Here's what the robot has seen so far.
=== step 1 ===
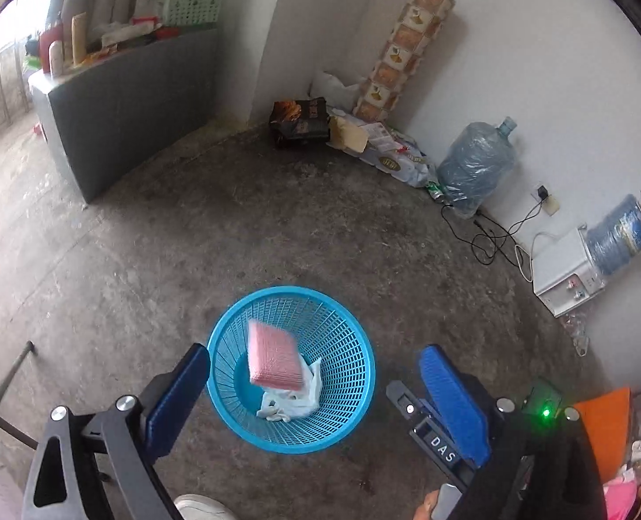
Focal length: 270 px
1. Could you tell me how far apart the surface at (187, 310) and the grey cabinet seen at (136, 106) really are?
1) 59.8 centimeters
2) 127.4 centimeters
1) 59.8 centimeters
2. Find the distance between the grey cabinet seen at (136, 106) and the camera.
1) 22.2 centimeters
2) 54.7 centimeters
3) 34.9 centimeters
2) 54.7 centimeters
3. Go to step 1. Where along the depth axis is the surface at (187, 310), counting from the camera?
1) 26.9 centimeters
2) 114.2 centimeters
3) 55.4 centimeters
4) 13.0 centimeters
3) 55.4 centimeters
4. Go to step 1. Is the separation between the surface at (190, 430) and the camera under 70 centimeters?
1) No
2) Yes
2) Yes
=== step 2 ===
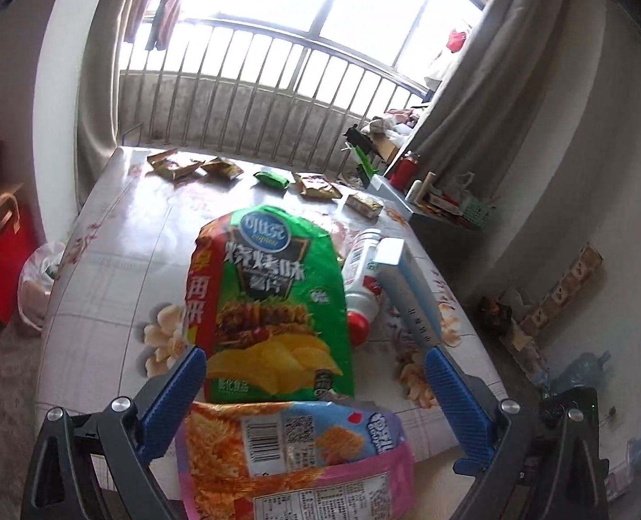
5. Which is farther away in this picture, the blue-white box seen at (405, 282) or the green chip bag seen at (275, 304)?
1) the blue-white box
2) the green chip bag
1) the blue-white box
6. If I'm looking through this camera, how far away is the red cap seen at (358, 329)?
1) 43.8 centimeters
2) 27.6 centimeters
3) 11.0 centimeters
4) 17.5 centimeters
2) 27.6 centimeters
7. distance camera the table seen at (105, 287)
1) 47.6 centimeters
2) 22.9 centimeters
2) 22.9 centimeters
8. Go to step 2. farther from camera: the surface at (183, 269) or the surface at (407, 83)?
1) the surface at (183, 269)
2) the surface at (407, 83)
2) the surface at (407, 83)
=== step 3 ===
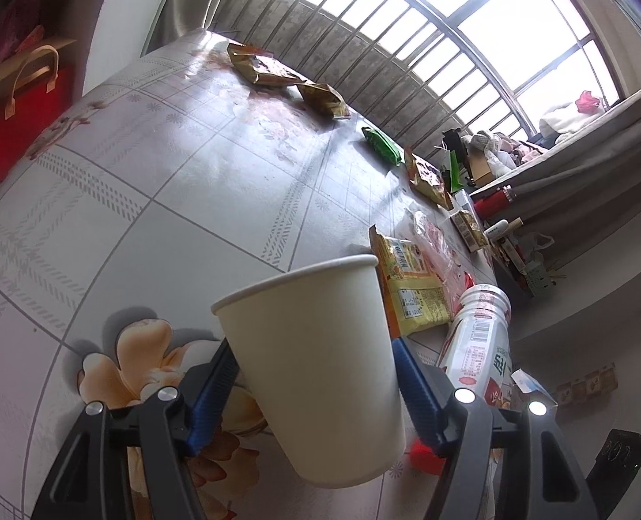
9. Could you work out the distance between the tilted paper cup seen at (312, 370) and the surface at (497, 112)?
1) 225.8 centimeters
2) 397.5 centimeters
1) 225.8 centimeters
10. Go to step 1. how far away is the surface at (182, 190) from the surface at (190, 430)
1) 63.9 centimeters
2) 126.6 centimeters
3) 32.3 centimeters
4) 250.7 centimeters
1) 63.9 centimeters
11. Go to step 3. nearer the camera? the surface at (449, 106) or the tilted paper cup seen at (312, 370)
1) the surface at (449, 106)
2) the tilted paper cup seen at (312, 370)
2) the tilted paper cup seen at (312, 370)
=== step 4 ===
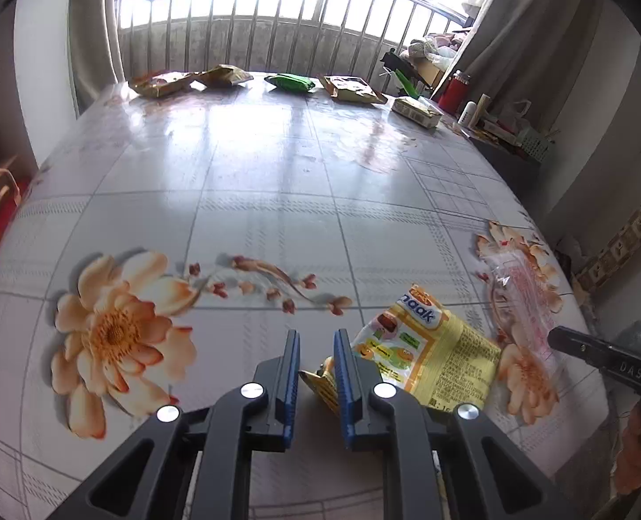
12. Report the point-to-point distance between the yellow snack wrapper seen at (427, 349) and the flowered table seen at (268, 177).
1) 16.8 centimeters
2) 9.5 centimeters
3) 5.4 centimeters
1) 16.8 centimeters
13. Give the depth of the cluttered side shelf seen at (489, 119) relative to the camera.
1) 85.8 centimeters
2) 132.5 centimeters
1) 85.8 centimeters
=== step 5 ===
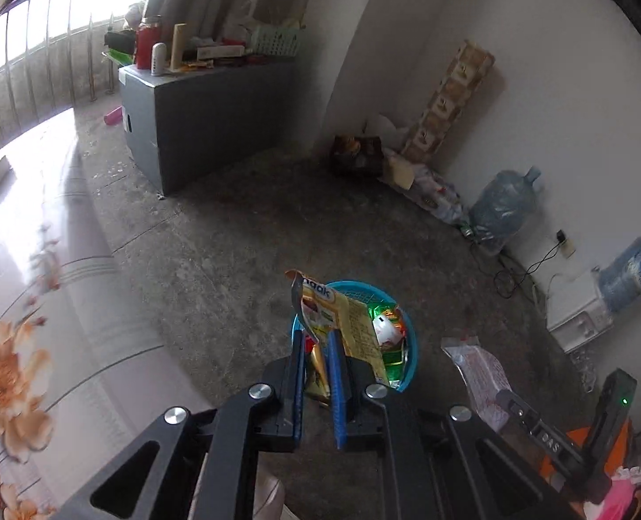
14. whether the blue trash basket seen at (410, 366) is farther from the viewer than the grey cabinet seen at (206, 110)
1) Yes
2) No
2) No
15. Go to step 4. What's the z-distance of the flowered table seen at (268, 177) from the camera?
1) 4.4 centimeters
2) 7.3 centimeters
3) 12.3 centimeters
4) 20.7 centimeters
4) 20.7 centimeters
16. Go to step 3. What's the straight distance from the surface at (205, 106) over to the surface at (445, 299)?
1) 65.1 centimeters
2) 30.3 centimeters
2) 30.3 centimeters
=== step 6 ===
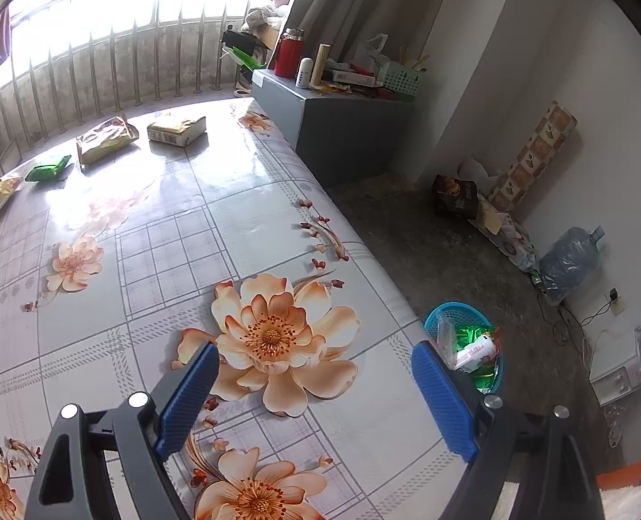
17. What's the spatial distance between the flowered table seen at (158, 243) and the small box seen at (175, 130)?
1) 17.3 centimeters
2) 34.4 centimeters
1) 17.3 centimeters
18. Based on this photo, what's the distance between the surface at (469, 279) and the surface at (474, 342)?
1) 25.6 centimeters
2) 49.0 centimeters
2) 49.0 centimeters
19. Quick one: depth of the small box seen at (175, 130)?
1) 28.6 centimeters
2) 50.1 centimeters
1) 28.6 centimeters
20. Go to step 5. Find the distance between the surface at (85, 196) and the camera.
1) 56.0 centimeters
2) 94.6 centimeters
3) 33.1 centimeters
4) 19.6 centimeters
4) 19.6 centimeters
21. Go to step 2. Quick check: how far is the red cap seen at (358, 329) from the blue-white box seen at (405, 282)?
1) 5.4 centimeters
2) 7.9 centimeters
2) 7.9 centimeters
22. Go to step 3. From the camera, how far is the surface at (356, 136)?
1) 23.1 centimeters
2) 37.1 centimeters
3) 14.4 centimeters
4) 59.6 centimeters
2) 37.1 centimeters
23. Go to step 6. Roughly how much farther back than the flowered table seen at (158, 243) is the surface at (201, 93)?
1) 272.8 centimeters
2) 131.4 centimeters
2) 131.4 centimeters
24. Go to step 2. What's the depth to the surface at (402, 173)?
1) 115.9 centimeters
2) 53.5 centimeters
1) 115.9 centimeters
